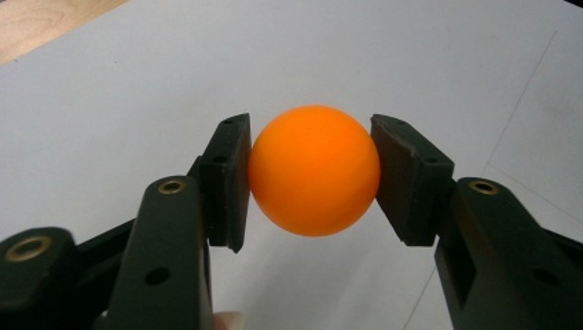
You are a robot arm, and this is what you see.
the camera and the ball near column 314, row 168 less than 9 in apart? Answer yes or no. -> Yes.
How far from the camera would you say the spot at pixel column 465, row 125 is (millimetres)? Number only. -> 217
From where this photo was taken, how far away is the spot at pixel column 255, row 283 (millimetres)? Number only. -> 153
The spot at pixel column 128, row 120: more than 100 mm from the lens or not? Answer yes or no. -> Yes.
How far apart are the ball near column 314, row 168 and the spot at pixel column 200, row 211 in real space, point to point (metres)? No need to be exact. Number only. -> 0.03
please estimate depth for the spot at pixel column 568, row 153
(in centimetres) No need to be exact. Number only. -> 21
